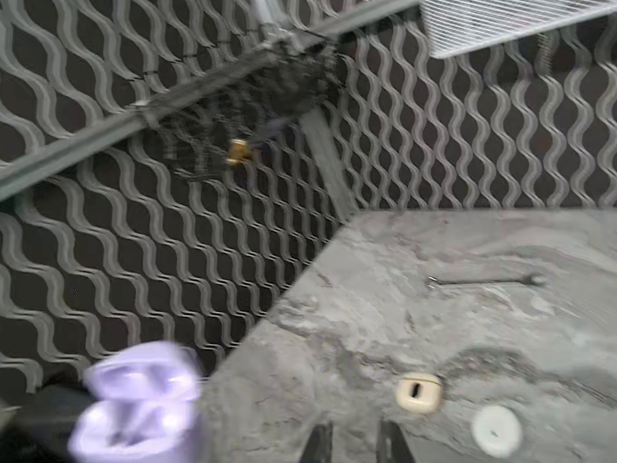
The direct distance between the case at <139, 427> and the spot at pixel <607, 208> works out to 73.8 cm.
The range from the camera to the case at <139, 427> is 15.5 cm.
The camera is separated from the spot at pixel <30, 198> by 54.6 cm.
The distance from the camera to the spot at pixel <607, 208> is 59.2 cm.
